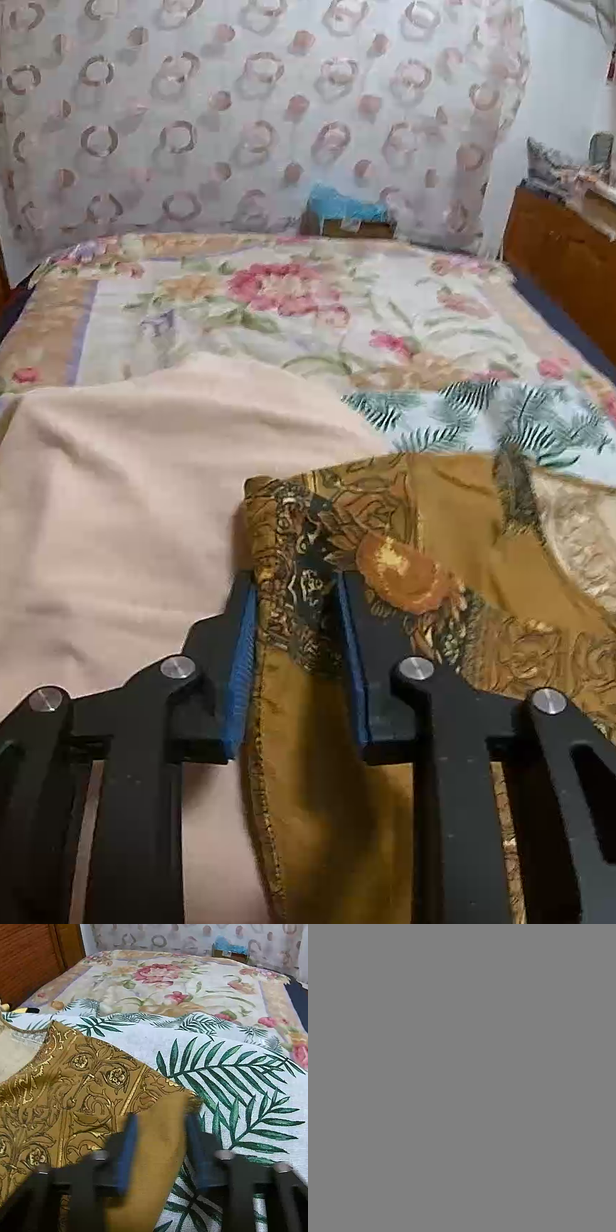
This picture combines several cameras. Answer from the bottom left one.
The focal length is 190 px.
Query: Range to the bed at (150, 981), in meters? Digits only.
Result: 0.767
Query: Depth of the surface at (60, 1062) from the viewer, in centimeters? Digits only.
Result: 14.9
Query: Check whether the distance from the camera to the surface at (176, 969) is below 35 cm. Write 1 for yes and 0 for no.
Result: 0
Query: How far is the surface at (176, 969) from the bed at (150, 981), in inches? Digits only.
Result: 7.7
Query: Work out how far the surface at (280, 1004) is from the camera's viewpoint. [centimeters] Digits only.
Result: 64.8
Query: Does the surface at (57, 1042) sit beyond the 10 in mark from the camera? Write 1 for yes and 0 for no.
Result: 0
